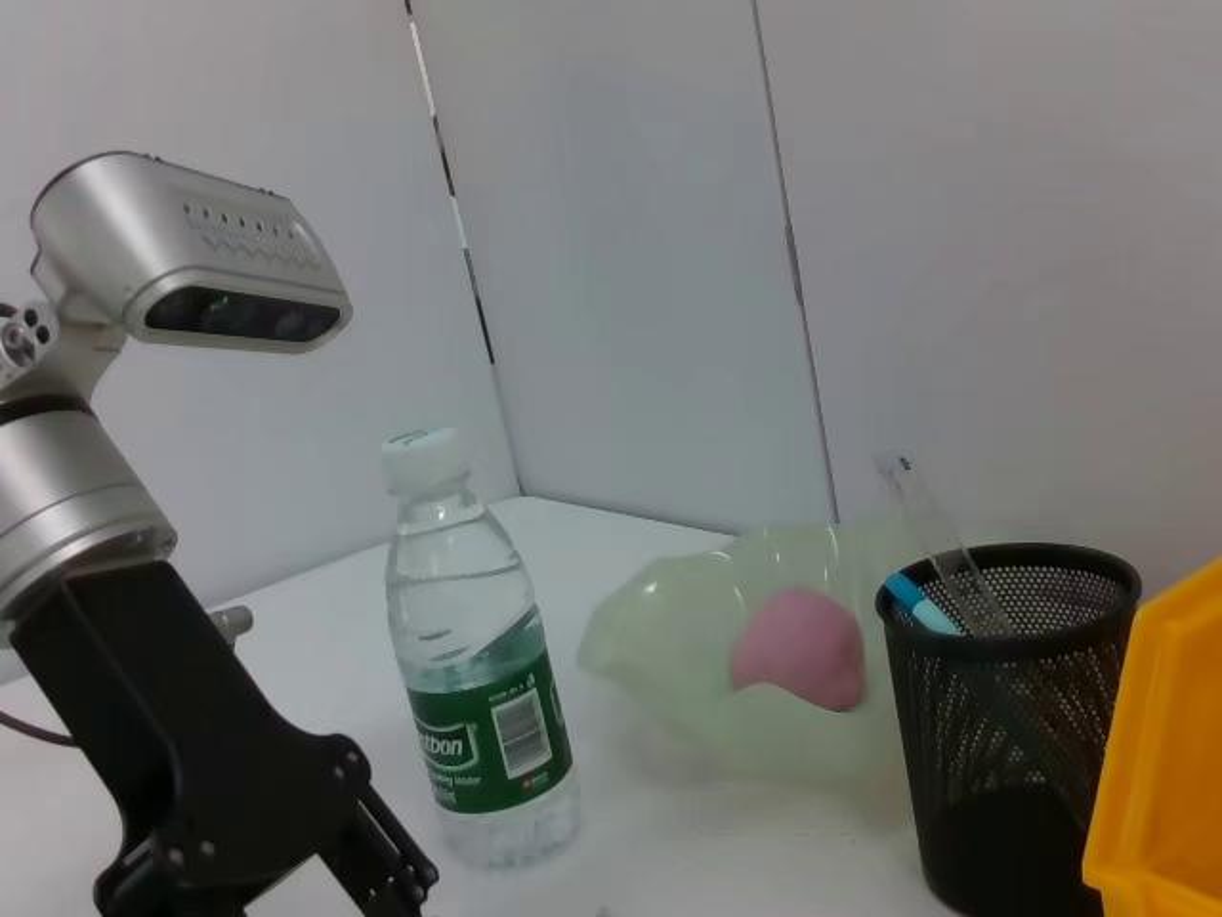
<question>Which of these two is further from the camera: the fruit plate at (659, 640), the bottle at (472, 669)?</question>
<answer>the fruit plate</answer>
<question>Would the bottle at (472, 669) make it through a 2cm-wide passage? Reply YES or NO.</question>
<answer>NO</answer>
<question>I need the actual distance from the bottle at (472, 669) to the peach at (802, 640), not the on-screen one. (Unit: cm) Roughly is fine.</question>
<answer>around 16cm</answer>
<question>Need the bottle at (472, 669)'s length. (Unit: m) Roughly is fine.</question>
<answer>around 0.18m</answer>
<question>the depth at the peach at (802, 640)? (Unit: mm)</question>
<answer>around 527mm</answer>
